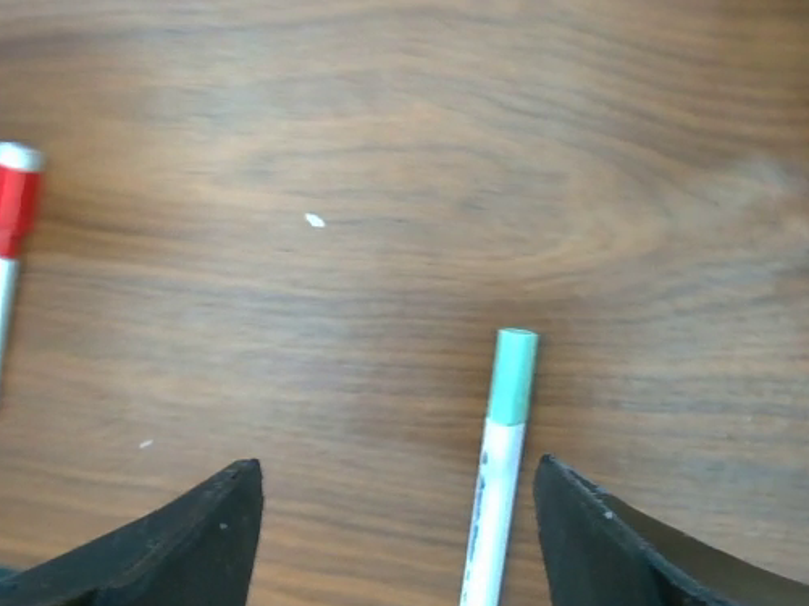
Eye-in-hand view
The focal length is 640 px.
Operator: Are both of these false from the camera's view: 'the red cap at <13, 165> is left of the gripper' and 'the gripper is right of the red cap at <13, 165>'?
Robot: no
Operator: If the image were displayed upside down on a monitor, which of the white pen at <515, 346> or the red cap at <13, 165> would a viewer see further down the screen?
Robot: the red cap
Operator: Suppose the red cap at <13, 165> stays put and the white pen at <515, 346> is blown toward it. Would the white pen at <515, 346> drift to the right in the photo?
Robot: no
